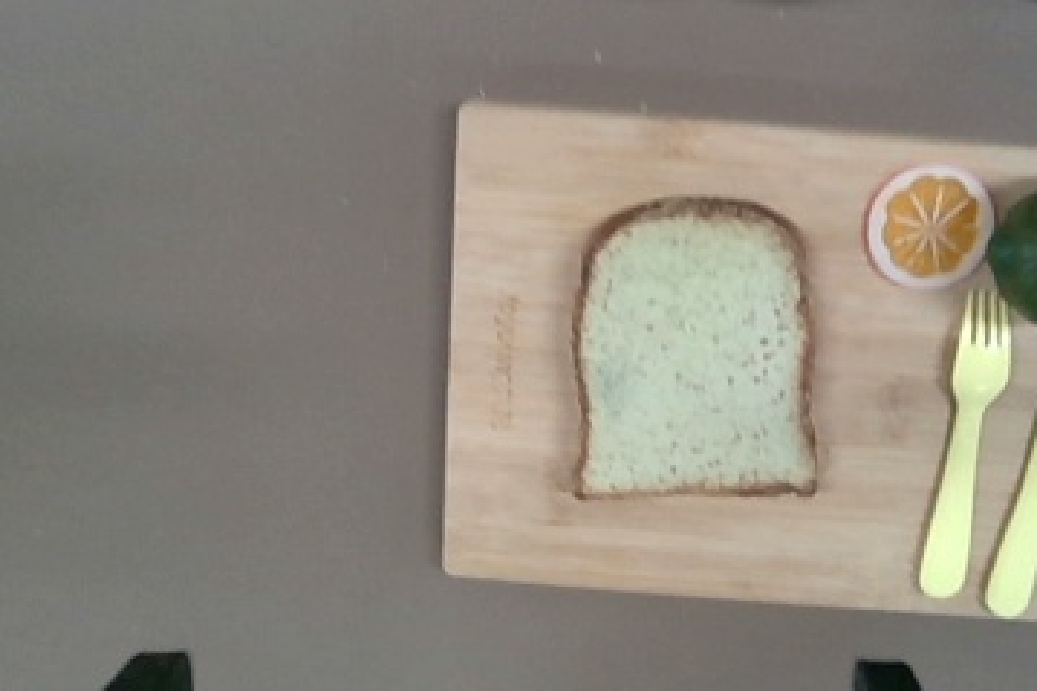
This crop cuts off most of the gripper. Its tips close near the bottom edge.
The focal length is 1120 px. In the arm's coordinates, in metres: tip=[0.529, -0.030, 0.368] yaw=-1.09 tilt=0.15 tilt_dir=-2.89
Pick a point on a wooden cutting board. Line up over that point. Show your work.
Wooden cutting board: pixel (547, 174)
Where the gripper would land: (602, 205)
Offset right in the image ≈ -0.024 m
Offset up in the image ≈ 0.014 m
Image right, in the arm's axes = (cos(yaw), sin(yaw)) = (cos(-1.09), sin(-1.09)) = (0.462, -0.887)
Image up, in the arm's axes = (-sin(yaw), cos(yaw)) = (0.887, 0.462)
Move = offset right × image right + offset up × image up = -0.024 × (0.462, -0.887) + 0.014 × (0.887, 0.462) = (0.001, 0.028) m
New position = tip + move = (0.529, -0.030) + (0.001, 0.028) = (0.530, -0.002) m
Length of the move = √(0.001² + 0.028²) = 0.028 m
Lined up already (within 0.02 m)? 0.028 ≥ 0.02, so no
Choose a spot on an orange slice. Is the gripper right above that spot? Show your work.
Orange slice: pixel (931, 215)
Where the gripper would land: (602, 205)
Offset right in the image ≈ 0.148 m
Offset up in the image ≈ -0.005 m
Image right, in the arm's axes = (cos(yaw), sin(yaw)) = (cos(-1.09), sin(-1.09)) = (0.462, -0.887)
Image up, in the arm's axes = (-sin(yaw), cos(yaw)) = (0.887, 0.462)
Move = offset right × image right + offset up × image up = 0.148 × (0.462, -0.887) + (-0.005) × (0.887, 0.462) = (0.064, -0.134) m
New position = tip + move = (0.529, -0.030) + (0.064, -0.134) = (0.593, -0.164) m
Length of the move = √(0.064² + (-0.134)²) = 0.148 m
Lined up (within 0.02 m)? 0.148 ≥ 0.02, so no
